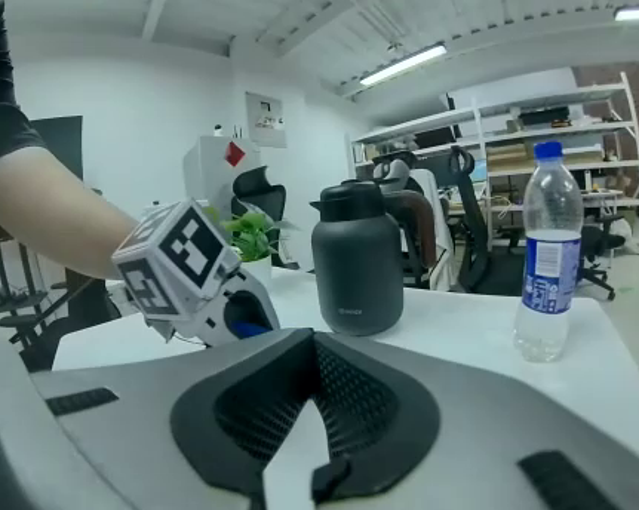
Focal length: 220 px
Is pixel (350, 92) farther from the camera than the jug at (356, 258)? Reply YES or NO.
YES
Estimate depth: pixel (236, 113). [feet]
Its depth is about 6.1 feet.
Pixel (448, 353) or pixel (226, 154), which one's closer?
The nearer one is pixel (448, 353).
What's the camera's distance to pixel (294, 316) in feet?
The depth is 1.3 feet.
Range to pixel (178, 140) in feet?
It's roughly 5.2 feet from the lens.
